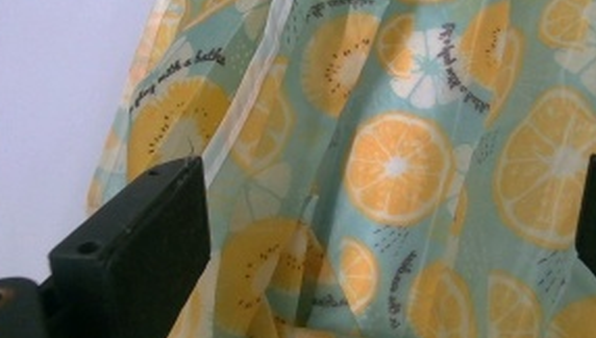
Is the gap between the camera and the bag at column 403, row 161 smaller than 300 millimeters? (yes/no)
yes
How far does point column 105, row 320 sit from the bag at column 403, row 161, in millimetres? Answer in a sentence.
The distance is about 164 millimeters.
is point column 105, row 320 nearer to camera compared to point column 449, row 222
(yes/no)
yes
